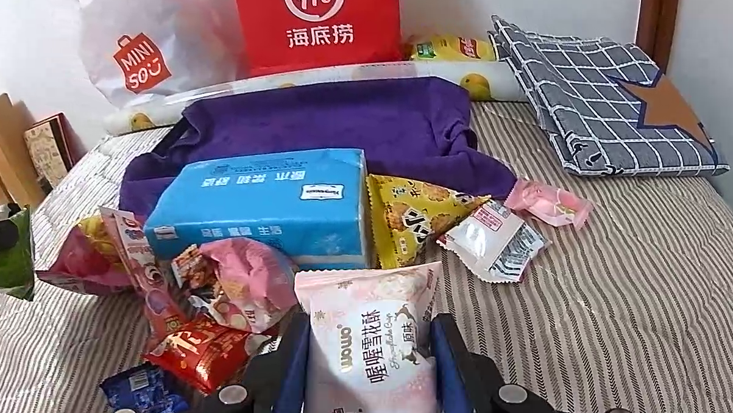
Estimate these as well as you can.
Prompt: Compared to 10 centimetres, is the white packet at (493, 243) wider?
Response: no

Prompt: Let me check the distance from the white packet at (493, 243) to the white plastic bag at (148, 39). Answer in centimeters.
Response: 53.5 centimetres

